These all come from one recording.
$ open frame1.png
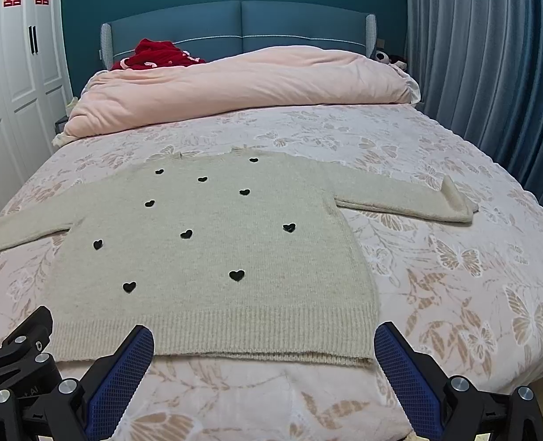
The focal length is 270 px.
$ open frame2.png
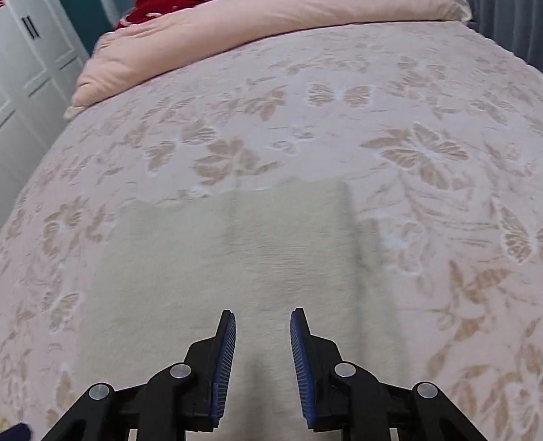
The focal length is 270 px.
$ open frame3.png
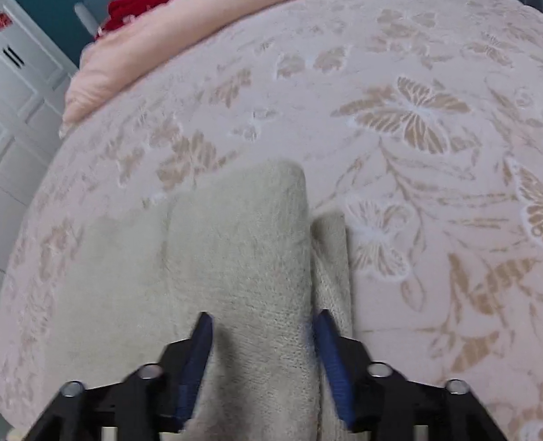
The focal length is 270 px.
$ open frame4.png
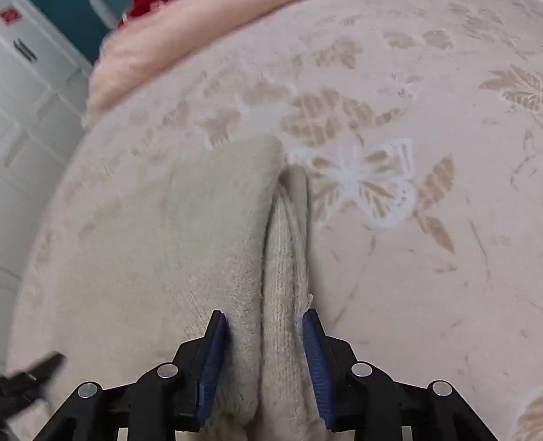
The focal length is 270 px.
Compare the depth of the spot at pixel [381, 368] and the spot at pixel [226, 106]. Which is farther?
the spot at pixel [226, 106]
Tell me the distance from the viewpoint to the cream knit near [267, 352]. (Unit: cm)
11.7 cm
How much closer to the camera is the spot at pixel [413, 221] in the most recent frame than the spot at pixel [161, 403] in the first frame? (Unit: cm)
4.8 cm
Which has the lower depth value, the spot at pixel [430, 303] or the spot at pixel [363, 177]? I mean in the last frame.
the spot at pixel [430, 303]
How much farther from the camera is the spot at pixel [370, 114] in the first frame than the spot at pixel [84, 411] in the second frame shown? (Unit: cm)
106.7 cm
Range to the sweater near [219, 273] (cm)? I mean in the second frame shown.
18.4 cm
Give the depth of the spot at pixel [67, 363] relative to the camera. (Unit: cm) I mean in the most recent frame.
23.1 cm
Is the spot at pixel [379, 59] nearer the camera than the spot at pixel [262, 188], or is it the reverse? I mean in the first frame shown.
the spot at pixel [262, 188]
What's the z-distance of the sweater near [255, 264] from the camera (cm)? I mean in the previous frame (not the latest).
12.6 cm
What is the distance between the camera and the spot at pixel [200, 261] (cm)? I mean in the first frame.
37.5 cm
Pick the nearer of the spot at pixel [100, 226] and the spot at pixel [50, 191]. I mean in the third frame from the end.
the spot at pixel [100, 226]
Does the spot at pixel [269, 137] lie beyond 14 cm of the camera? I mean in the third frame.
yep
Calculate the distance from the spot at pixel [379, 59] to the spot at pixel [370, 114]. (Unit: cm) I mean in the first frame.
113.1 cm
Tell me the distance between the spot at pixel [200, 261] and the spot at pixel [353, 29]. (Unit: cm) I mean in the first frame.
208.1 cm
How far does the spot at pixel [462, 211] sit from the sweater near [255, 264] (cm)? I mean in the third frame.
15.7 cm
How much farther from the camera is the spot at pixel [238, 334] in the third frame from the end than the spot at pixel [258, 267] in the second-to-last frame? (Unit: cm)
2.8 cm
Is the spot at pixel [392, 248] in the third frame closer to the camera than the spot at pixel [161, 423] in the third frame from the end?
nope
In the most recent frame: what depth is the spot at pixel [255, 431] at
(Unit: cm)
9.9 cm
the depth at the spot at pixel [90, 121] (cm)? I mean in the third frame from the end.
72.5 cm
